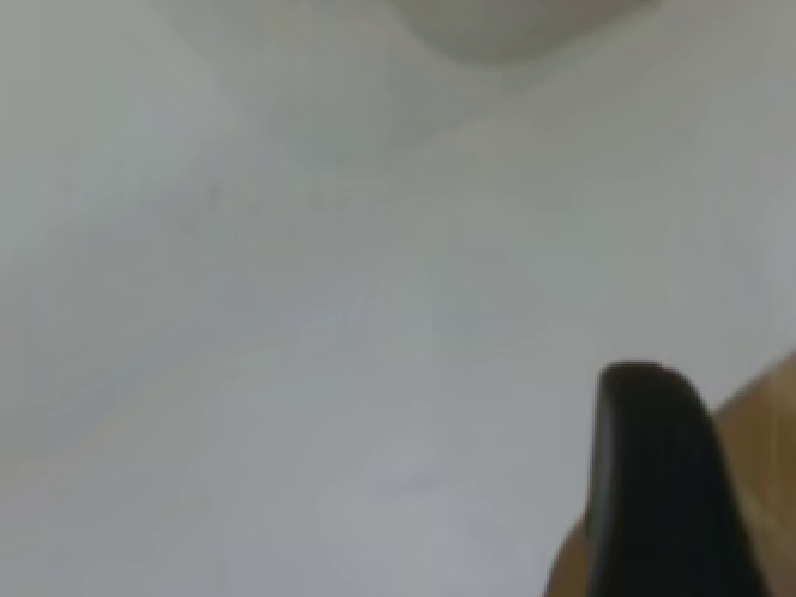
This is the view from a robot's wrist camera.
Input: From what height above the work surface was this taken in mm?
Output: 452mm
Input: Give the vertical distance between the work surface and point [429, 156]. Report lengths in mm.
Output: 0mm
